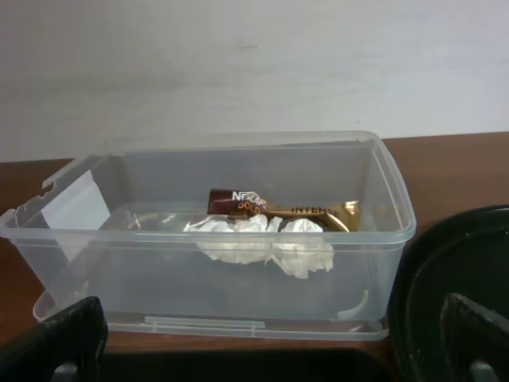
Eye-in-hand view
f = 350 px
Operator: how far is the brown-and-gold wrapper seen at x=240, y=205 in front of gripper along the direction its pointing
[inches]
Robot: approximately 10.3 in
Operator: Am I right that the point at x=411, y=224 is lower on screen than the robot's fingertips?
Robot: no
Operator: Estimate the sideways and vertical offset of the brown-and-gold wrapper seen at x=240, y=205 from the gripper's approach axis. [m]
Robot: 0.038 m to the left / 0.107 m down
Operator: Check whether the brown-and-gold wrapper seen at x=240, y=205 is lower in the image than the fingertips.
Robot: no
